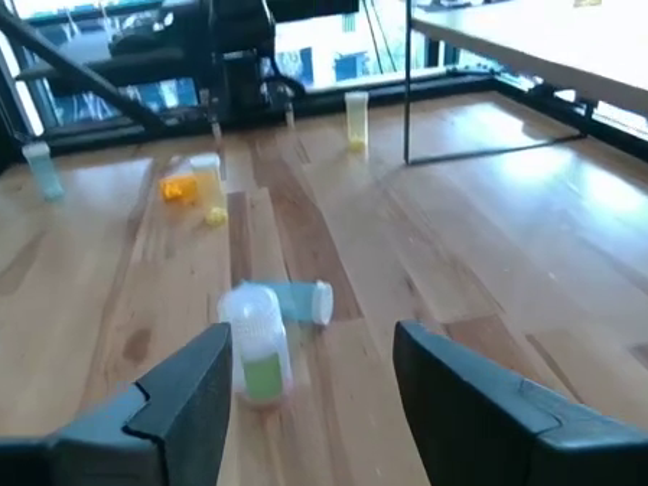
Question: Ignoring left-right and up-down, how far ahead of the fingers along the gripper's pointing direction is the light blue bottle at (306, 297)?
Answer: About 18.1 cm, forward only.

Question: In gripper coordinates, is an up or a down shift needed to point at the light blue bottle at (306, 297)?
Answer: Move down.

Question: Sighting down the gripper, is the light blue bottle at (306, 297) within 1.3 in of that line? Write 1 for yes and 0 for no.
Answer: 0

